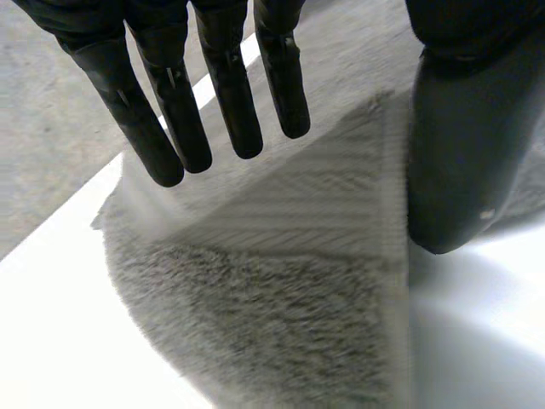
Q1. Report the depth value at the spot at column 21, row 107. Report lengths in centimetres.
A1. 51.0 centimetres

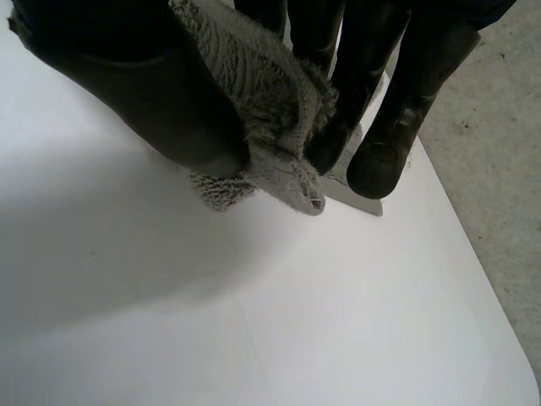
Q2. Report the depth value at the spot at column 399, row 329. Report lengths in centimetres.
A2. 29.4 centimetres

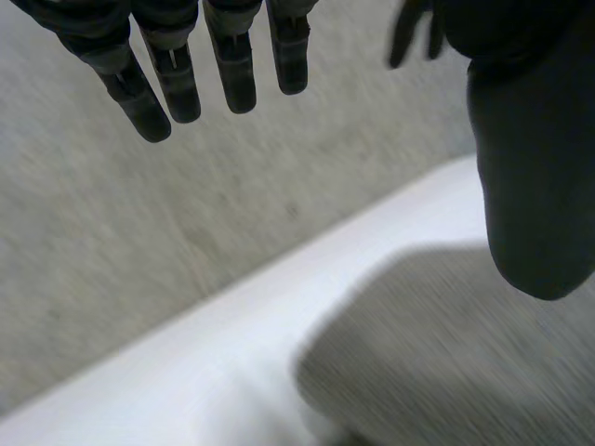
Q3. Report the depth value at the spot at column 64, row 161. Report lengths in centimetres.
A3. 54.0 centimetres

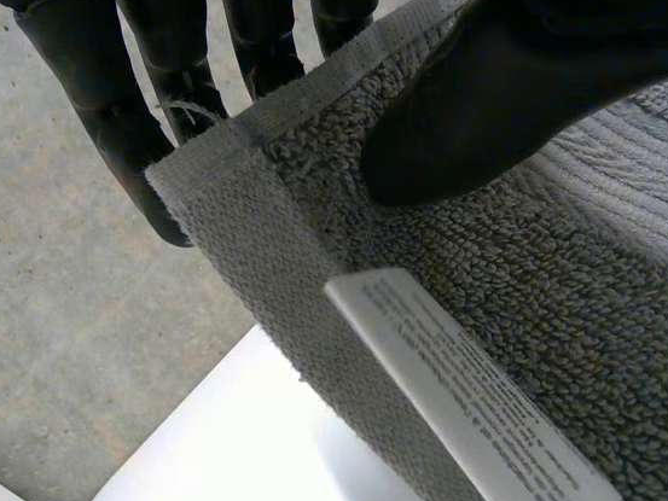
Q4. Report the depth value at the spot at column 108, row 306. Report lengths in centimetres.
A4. 47.7 centimetres

